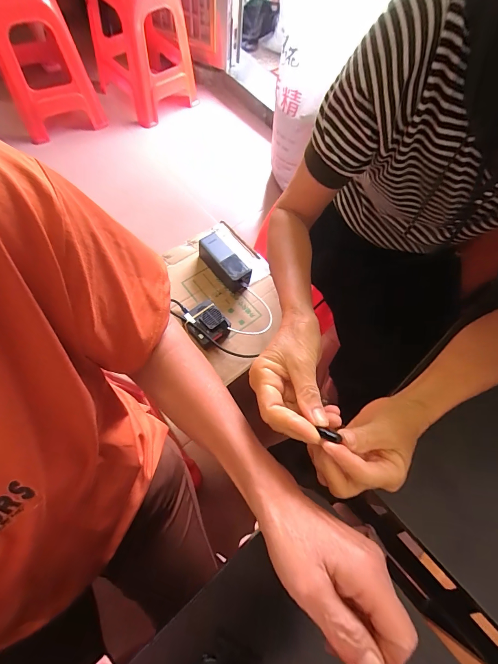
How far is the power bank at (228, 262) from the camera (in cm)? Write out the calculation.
Opposite edges: (200, 239), (247, 287)
Actual span ≈ 14.8 cm
Span in pixels = √((247 − 200)² + (287 − 239)²) = 67 px
Focal length ≈ 320 px
Depth = focal length × actual span ÷ span in pixels = 320 × 14.8 ÷ 67 = 70.7 cm
